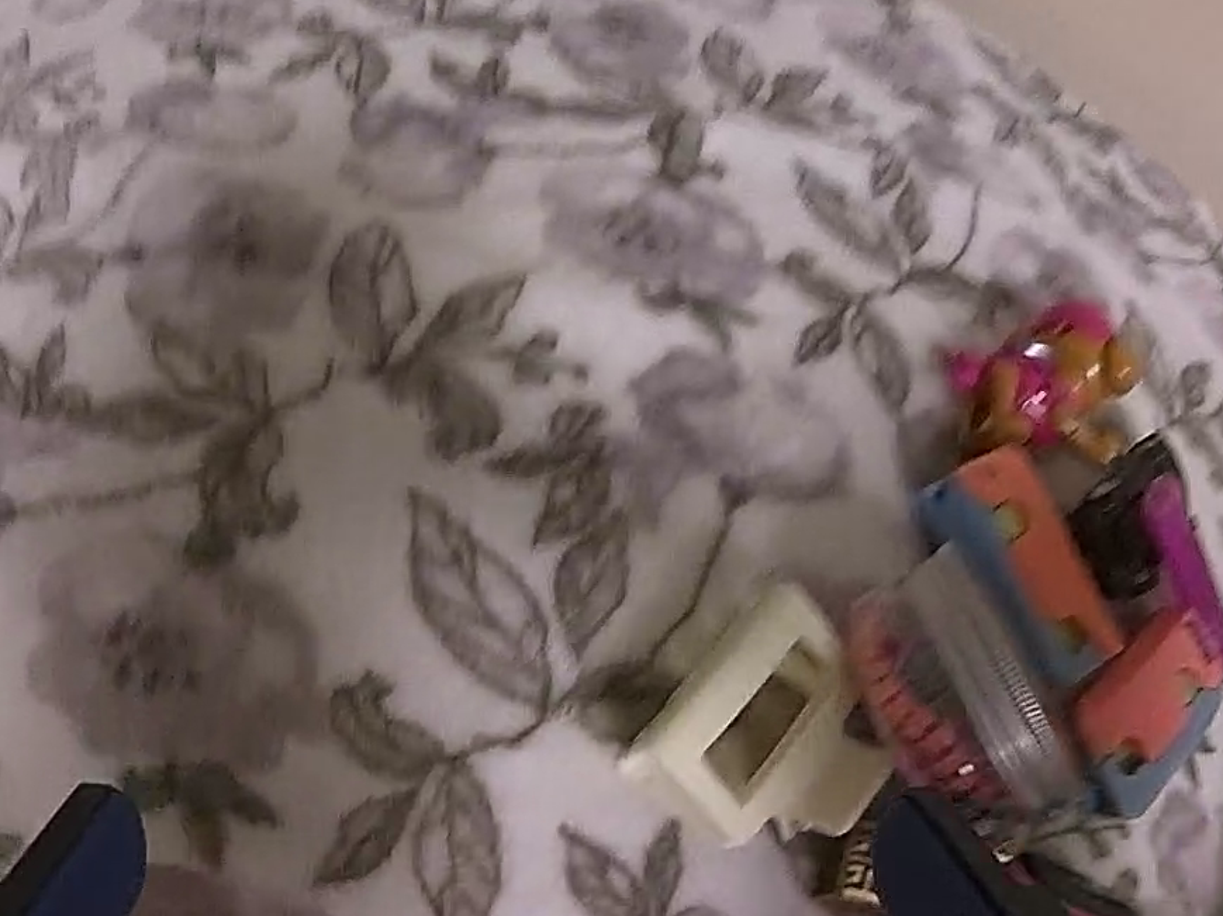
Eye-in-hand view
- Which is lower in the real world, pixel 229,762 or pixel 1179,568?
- Pixel 229,762
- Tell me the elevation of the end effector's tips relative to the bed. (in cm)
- Around 6.5 centimetres
